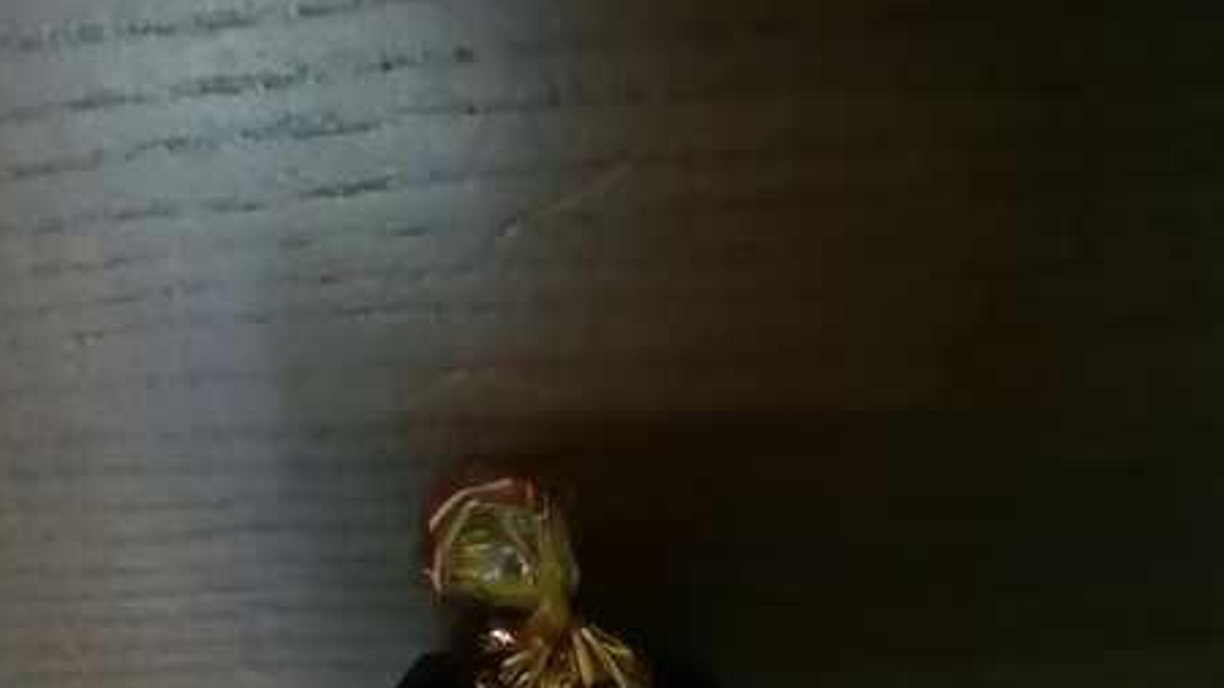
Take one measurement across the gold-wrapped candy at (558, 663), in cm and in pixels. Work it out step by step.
True span ≈ 1.5 cm
Edges: (475, 683), (626, 647)
Apparent span = √((626 - 475)² + (683 - 647)²) = 155 px
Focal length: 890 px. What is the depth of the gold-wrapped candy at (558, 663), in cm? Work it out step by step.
Distance = focal length × true span / apparent span = 890 × 1.5 / 155 = 8.6 cm
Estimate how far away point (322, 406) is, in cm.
8.8
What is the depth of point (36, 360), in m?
0.086
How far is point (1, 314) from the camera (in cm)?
8.4
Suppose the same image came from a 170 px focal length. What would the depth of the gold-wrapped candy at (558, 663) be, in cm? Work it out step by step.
Distance = focal length × true span / apparent span = 170 × 1.5 / 155 = 1.6 cm
